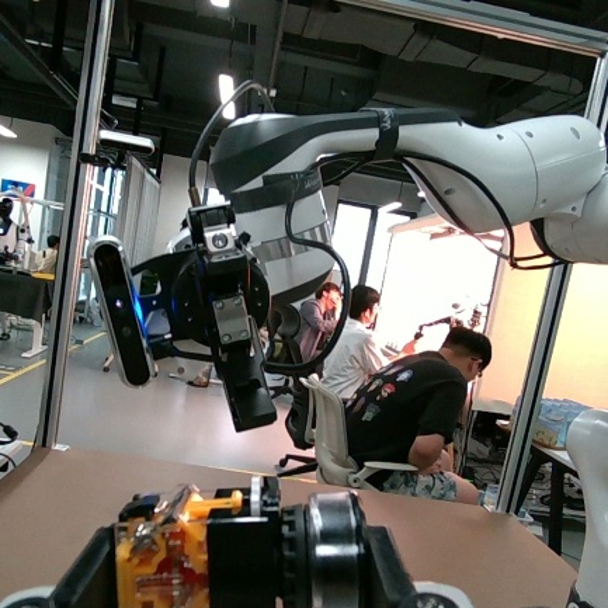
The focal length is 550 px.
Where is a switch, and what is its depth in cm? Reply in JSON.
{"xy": [166, 582], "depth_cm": 14.0}
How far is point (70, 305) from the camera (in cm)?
128.6
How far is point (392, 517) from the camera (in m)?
1.282
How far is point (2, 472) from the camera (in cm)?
119.4
